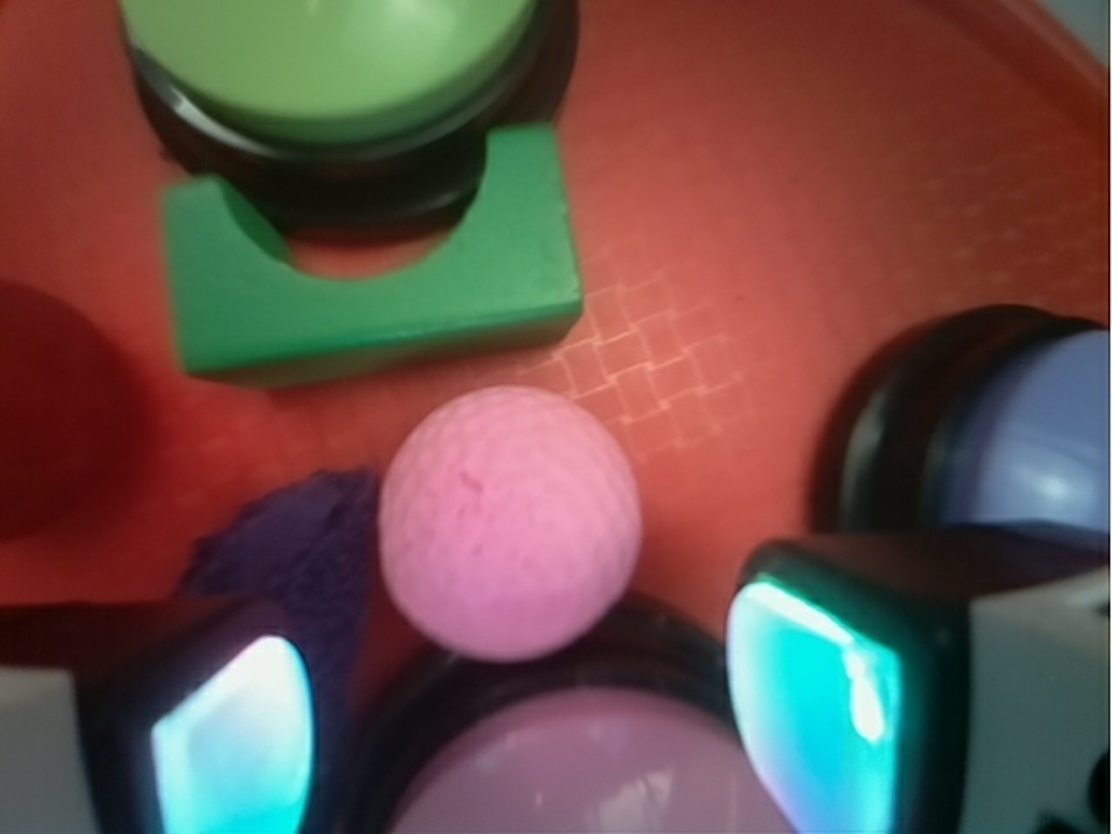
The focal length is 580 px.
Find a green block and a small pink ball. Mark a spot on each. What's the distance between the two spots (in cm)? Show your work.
Green block: at (261, 322), depth: about 8.0 cm
Small pink ball: at (511, 508), depth: about 7.9 cm
Offset across the image: about 4.4 cm
Depth offset = 8.0 - 7.9 = 0.1 cm
Straight-line distance = sqrt(offset across the image^2 + depth offset^2) = sqrt(4.4^2 + 0.1^2) = 4.4 cm
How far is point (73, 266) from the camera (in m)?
0.105
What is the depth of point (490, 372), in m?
0.110
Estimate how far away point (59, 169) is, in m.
0.106
